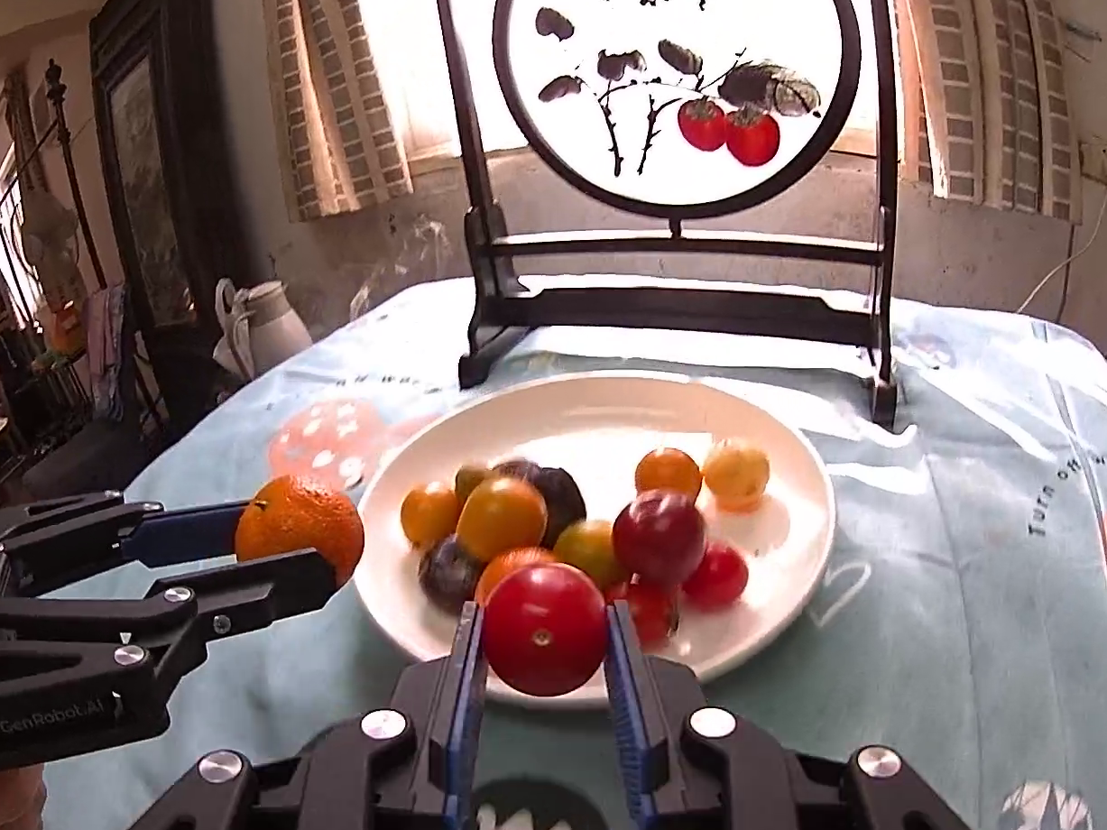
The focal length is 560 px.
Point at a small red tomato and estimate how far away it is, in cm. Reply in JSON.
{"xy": [544, 629], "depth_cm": 10.0}
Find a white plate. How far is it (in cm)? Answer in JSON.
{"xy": [589, 425], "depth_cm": 37.7}
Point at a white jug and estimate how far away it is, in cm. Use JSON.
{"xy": [263, 331], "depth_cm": 94.2}
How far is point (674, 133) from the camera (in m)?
0.355
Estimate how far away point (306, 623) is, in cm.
27.5
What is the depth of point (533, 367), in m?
0.472
